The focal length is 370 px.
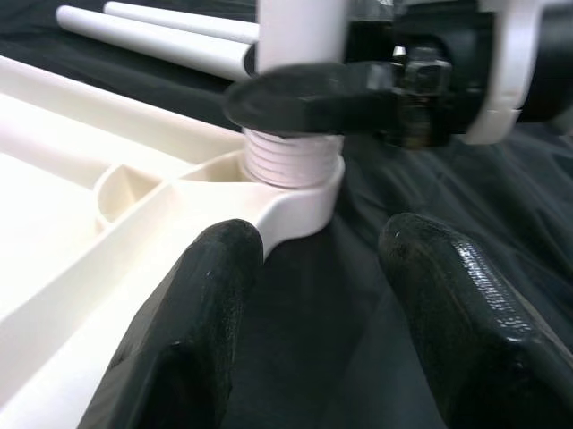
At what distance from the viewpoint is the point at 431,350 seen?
0.07 metres

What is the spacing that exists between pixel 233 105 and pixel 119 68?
212 mm

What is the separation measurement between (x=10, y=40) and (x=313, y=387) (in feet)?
1.22

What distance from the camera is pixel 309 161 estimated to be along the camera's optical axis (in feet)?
0.56

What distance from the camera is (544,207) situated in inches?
9.47

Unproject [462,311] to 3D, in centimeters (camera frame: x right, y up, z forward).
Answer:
(2.9, -1.7, 6.1)

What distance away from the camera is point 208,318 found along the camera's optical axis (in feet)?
0.20

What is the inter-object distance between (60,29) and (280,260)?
326 mm

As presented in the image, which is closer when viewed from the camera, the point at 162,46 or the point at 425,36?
the point at 425,36

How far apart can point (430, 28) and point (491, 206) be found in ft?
0.52

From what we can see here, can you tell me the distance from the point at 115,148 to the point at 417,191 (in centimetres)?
18.5

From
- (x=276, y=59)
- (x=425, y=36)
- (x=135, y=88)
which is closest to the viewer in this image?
(x=425, y=36)

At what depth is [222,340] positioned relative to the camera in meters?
0.07

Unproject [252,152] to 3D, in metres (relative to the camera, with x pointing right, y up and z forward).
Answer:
(-0.019, 0.029, 0.172)

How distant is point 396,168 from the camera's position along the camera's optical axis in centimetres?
25.3

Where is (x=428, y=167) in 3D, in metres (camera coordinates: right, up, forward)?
(0.097, 0.033, 0.257)

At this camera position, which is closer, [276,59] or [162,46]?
[276,59]

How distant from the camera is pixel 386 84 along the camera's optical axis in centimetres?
11.9

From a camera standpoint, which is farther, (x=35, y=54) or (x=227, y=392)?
(x=35, y=54)

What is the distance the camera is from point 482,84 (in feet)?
0.38

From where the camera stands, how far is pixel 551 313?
0.609 ft

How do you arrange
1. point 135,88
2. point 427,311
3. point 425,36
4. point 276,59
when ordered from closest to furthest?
point 427,311 < point 425,36 < point 276,59 < point 135,88

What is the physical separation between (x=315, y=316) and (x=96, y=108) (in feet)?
0.55
